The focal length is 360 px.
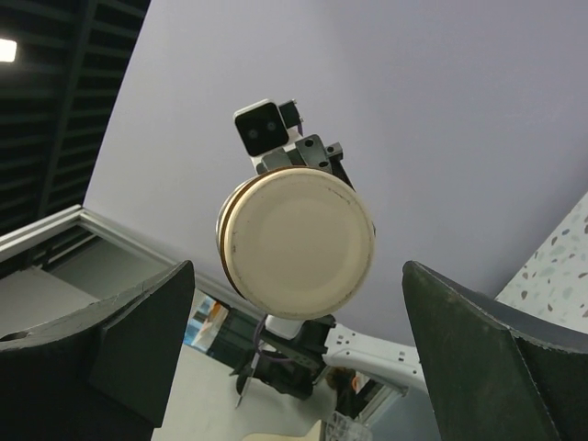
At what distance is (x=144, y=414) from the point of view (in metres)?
0.102

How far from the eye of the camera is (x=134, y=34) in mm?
2587

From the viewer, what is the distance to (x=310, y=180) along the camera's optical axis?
14.8 centimetres

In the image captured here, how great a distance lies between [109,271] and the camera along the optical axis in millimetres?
3171

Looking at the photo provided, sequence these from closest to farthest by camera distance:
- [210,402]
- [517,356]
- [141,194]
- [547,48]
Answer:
1. [517,356]
2. [547,48]
3. [141,194]
4. [210,402]

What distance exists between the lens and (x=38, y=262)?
2904mm

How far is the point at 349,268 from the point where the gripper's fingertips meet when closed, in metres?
0.022

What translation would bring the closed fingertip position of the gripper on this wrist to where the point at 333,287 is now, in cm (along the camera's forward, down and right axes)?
(0.3, 0.8, 1.5)

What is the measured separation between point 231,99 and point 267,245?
65.3 cm

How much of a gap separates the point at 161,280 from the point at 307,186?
0.066m

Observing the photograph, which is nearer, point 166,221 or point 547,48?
point 547,48

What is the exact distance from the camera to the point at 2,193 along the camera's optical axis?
2.257m

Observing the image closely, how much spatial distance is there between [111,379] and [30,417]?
0.022 meters

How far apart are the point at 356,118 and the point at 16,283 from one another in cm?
308.5

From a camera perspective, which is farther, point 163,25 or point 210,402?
point 210,402

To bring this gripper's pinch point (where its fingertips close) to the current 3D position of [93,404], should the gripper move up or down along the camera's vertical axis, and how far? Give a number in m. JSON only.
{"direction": "down", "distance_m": 0.021}

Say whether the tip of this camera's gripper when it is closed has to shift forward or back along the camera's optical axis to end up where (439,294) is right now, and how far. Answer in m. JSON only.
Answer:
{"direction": "back", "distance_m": 0.040}

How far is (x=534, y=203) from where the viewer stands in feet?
2.409

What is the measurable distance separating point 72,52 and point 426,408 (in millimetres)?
2649

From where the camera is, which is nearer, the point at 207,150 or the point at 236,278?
the point at 236,278

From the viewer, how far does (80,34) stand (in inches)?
84.99

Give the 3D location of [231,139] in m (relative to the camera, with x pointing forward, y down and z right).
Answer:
(0.759, -0.183, -0.146)

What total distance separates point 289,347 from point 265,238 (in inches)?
19.17

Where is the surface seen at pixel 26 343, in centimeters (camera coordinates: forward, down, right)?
(6.7, 2.2, -5.1)

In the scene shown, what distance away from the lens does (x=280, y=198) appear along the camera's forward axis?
5.77 inches

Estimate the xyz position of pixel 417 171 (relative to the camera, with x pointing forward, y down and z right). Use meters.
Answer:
(0.739, -0.112, 0.238)

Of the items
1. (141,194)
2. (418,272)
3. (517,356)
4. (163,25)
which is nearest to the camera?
(517,356)
